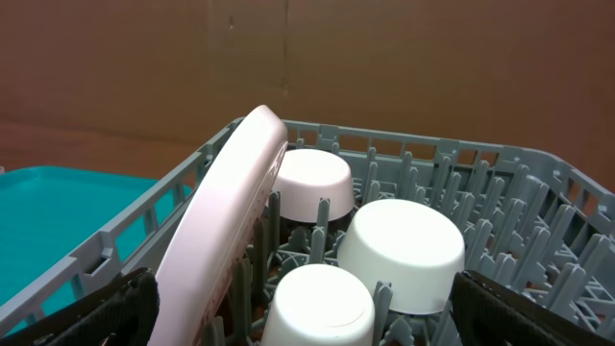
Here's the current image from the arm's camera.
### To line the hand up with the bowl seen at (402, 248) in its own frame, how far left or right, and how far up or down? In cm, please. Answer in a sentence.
To line the gripper up with the bowl seen at (402, 248) in its own frame, it should move 7.7 centimetres right and 8.8 centimetres down.

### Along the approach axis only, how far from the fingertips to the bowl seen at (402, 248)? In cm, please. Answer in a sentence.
The forward distance from the fingertips along the approach axis to the bowl seen at (402, 248) is 13.0 centimetres.

